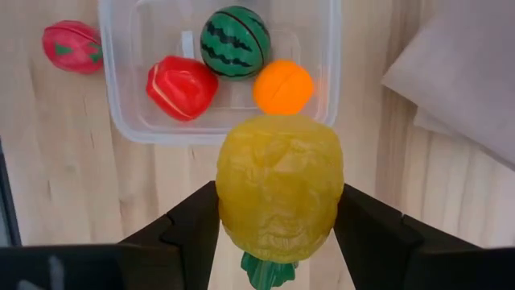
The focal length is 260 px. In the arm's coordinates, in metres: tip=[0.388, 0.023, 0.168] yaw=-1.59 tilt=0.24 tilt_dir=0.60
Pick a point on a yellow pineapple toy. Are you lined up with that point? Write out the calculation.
Yellow pineapple toy: at (280, 188)
Where the gripper would land: (280, 191)
Offset right in the image ~ 0.001 m
Offset up in the image ~ 0.010 m
Image right, in the arm's axes = (cos(yaw), sin(yaw)) = (cos(-1.59), sin(-1.59)) = (-0.019, -1.000)
Image up, in the arm's axes = (-sin(yaw), cos(yaw)) = (1.000, -0.019)
Move = offset right * image right + offset up * image up = 0.001 * (-0.019, -1.000) + 0.010 * (1.000, -0.019) = (0.010, -0.001) m
Goal = tip + move = (0.388, 0.023) + (0.010, -0.001) = (0.398, 0.022) m
Distance to move = sqrt(0.010**2 + (-0.001)**2) = 0.010 m
Lined up (within 0.02 m)? 0.010 < 0.02, so yes
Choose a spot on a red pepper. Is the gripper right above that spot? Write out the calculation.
Red pepper: at (181, 87)
Where the gripper would land: (280, 191)
Offset right in the image ~ -0.089 m
Offset up in the image ~ 0.049 m
Image right, in the arm's axes = (cos(yaw), sin(yaw)) = (cos(-1.59), sin(-1.59)) = (-0.019, -1.000)
Image up, in the arm's axes = (-sin(yaw), cos(yaw)) = (1.000, -0.019)
Move = offset right * image right + offset up * image up = -0.089 * (-0.019, -1.000) + 0.049 * (1.000, -0.019) = (0.051, 0.088) m
Goal = tip + move = (0.388, 0.023) + (0.051, 0.088) = (0.439, 0.111) m
Distance to move = sqrt(0.051**2 + 0.088**2) = 0.102 m
Lined up (within 0.02 m)? 0.102 >= 0.02, so no
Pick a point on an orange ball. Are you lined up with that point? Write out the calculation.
Orange ball: at (282, 87)
Where the gripper would land: (280, 191)
Offset right in the image ~ -0.004 m
Offset up in the image ~ 0.050 m
Image right, in the arm's axes = (cos(yaw), sin(yaw)) = (cos(-1.59), sin(-1.59)) = (-0.019, -1.000)
Image up, in the arm's axes = (-sin(yaw), cos(yaw)) = (1.000, -0.019)
Move = offset right * image right + offset up * image up = -0.004 * (-0.019, -1.000) + 0.050 * (1.000, -0.019) = (0.050, 0.003) m
Goal = tip + move = (0.388, 0.023) + (0.050, 0.003) = (0.438, 0.026) m
Distance to move = sqrt(0.050**2 + 0.003**2) = 0.050 m
Lined up (within 0.02 m)? 0.050 >= 0.02, so no
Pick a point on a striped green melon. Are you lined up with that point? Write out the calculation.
Striped green melon: at (234, 42)
Where the gripper would land: (280, 191)
Offset right in the image ~ -0.041 m
Offset up in the image ~ 0.082 m
Image right, in the arm's axes = (cos(yaw), sin(yaw)) = (cos(-1.59), sin(-1.59)) = (-0.019, -1.000)
Image up, in the arm's axes = (-sin(yaw), cos(yaw)) = (1.000, -0.019)
Move = offset right * image right + offset up * image up = -0.041 * (-0.019, -1.000) + 0.082 * (1.000, -0.019) = (0.083, 0.039) m
Goal = tip + move = (0.388, 0.023) + (0.083, 0.039) = (0.471, 0.062) m
Distance to move = sqrt(0.083**2 + 0.039**2) = 0.092 m
Lined up (within 0.02 m)? 0.092 >= 0.02, so no
